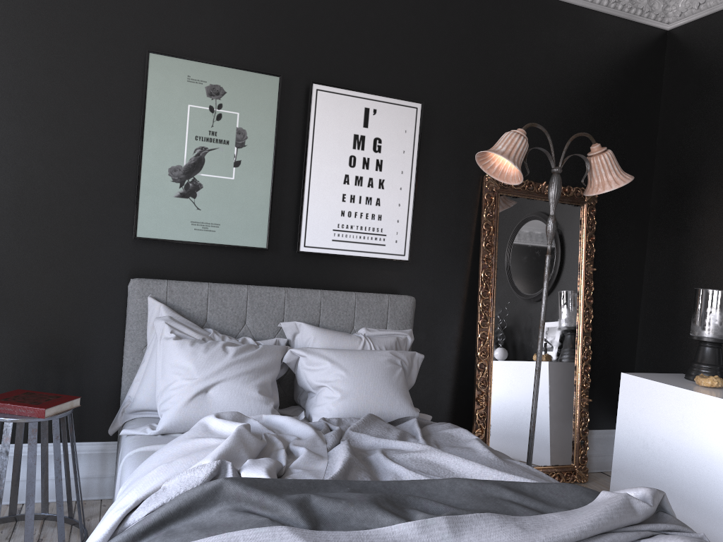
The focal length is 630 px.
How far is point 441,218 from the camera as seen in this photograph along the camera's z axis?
14.2 feet

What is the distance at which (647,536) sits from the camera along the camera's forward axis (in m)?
2.04

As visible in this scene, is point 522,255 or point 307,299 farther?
point 522,255

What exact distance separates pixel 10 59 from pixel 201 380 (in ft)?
6.64

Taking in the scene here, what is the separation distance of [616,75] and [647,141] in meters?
0.58

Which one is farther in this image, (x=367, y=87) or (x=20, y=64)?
(x=367, y=87)

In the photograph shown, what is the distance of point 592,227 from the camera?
15.5 feet

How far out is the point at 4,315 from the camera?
11.2ft

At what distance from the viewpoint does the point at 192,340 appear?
3.29m

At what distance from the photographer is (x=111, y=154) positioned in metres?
3.57

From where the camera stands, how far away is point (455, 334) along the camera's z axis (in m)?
4.44

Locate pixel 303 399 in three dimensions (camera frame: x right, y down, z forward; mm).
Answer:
(-335, 677, 3645)

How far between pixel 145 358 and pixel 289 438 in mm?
1188

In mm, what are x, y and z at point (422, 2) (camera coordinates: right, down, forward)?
(409, -1884, 4195)

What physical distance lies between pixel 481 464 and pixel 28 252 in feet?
8.70

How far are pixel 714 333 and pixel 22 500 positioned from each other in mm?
4339

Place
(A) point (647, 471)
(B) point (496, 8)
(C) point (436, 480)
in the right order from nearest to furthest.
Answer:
1. (C) point (436, 480)
2. (A) point (647, 471)
3. (B) point (496, 8)

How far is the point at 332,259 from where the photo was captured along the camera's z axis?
13.4ft

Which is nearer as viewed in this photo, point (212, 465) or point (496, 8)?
point (212, 465)

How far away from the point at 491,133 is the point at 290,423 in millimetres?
2678

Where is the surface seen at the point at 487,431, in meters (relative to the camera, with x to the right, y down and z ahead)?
(0.87, 1.03, 4.34)

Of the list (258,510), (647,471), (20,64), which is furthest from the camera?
(647,471)

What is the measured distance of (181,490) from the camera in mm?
2070
